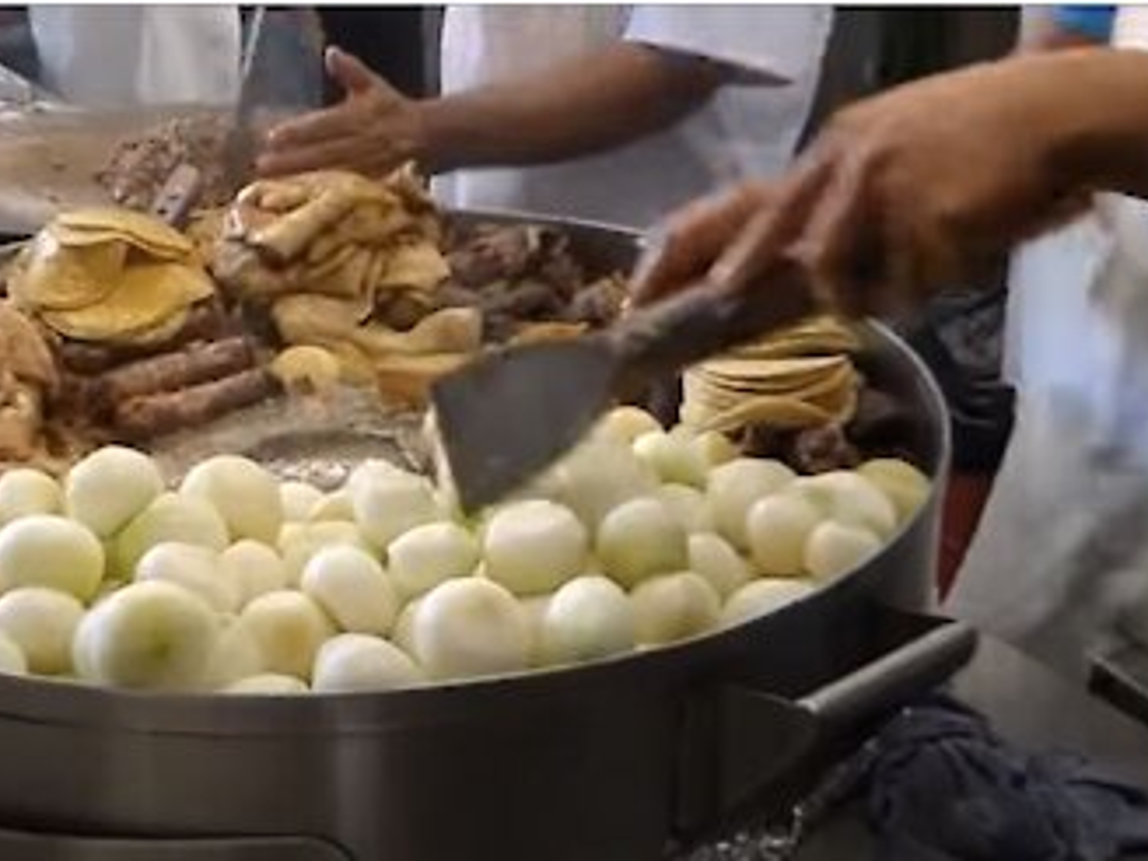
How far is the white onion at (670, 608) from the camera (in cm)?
85.0
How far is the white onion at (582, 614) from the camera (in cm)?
82.3
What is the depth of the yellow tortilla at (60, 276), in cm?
112.1
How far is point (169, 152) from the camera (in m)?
1.399
